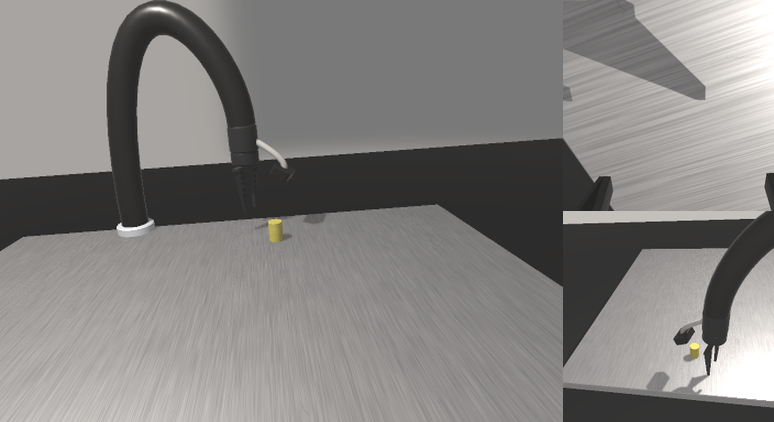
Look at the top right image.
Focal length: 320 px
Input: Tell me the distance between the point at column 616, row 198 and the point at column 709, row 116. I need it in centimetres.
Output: 7.5 centimetres
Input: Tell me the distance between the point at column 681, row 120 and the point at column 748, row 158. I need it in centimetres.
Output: 4.2 centimetres
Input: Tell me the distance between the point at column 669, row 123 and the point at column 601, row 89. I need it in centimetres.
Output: 3.5 centimetres
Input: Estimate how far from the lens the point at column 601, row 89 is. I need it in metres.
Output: 0.147 metres
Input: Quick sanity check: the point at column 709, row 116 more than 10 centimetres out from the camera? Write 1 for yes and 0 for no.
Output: 1
